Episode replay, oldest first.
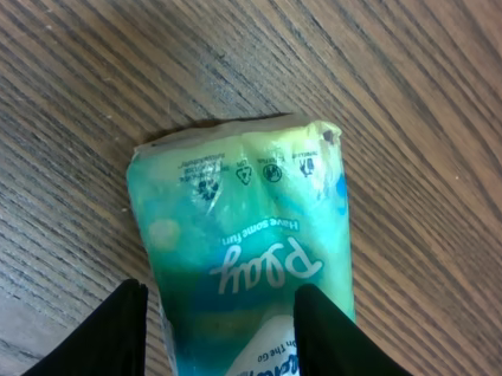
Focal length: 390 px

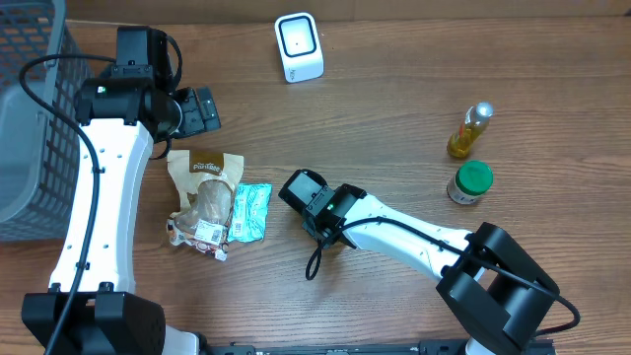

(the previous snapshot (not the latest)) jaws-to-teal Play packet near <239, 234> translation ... Right: 0.3cm, up: 1.8cm, forward: 0.3cm
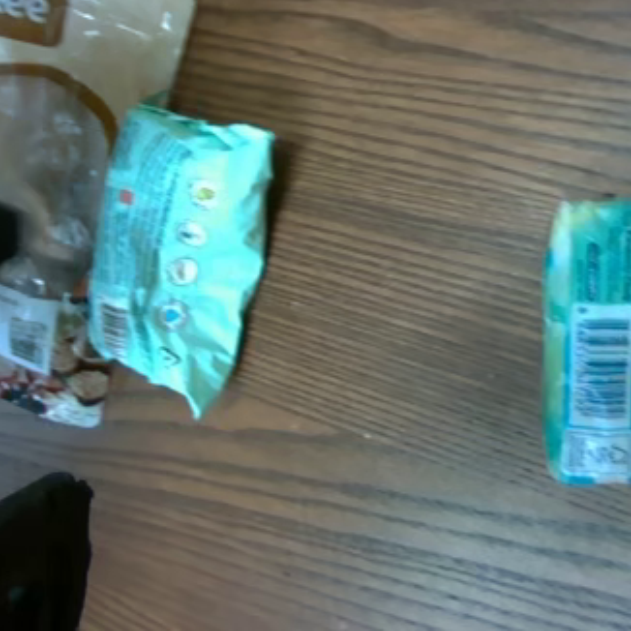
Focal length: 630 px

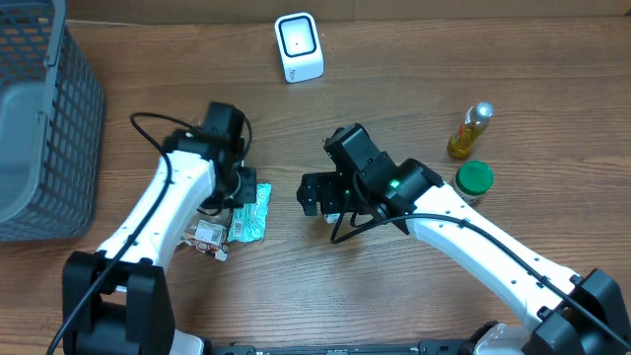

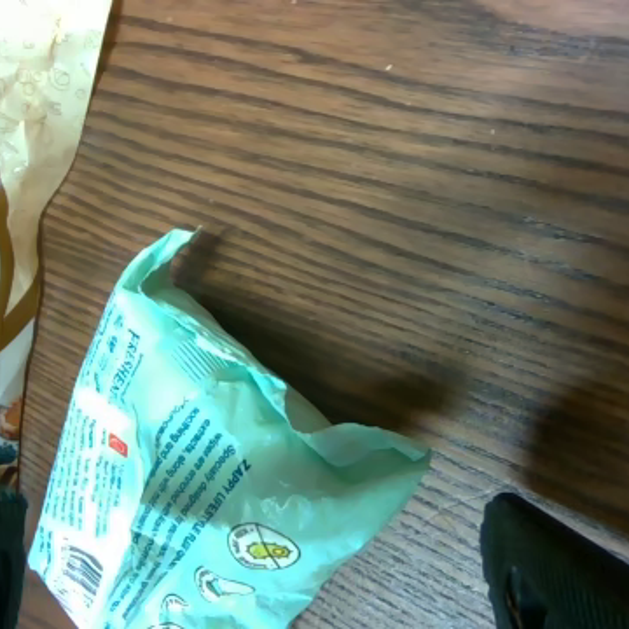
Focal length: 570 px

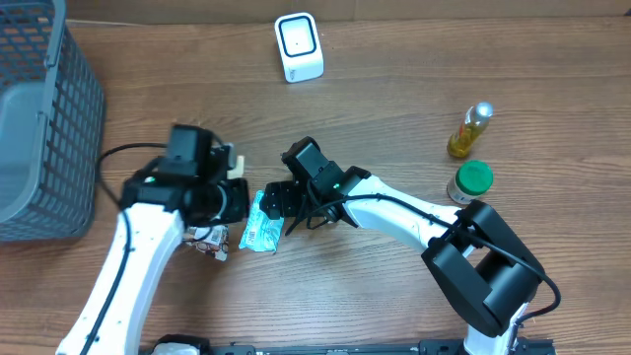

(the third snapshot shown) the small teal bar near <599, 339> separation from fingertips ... 8.4cm
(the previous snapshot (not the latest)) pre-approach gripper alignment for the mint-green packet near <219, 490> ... Left: 0.8cm, up: 0.6cm
